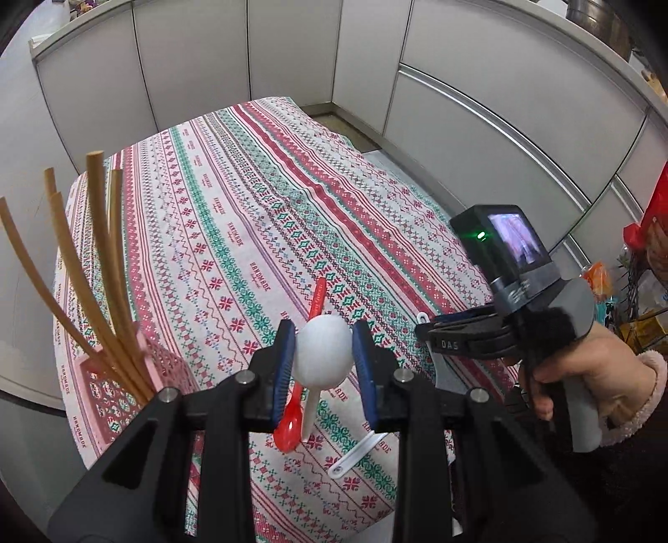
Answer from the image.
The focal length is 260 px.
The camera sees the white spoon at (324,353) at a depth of 11.9 cm.
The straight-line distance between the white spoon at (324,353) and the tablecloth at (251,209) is 27.4 cm.
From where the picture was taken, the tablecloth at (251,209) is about 34.4 cm away.
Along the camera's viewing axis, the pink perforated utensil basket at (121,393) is 18.6 cm out.
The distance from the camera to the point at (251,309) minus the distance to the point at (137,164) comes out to -13.0 cm.
